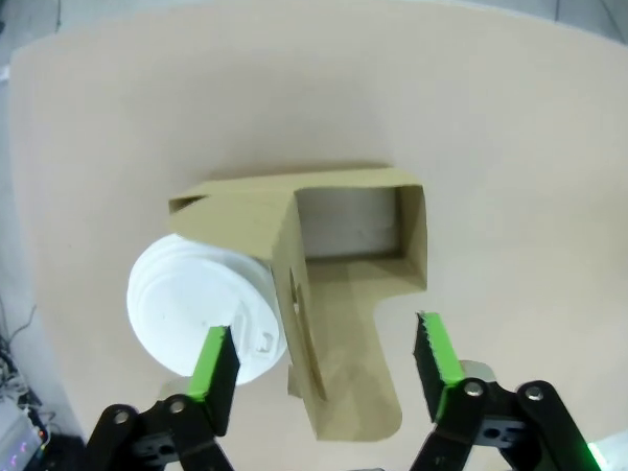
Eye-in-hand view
which one closer to camera, the spot at <554, 378> or the spot at <88, 139>?
Answer: spot at <88, 139>
Roughly how far is the spot at <363, 258> from the spot at <501, 108> in the actual scene? Answer in centimeters. Digits only.
Answer: 20.5
Which sits further from the lens, the spot at <501, 108> or the spot at <434, 330>?
Answer: spot at <501, 108>
Depth estimate for the spot at <565, 104>, please. Answer in centimeters. Digits only.
Answer: 32.7
What is the distance between the camera and the spot at <363, 258>? Answer in centimeters. Digits only.
Answer: 36.5
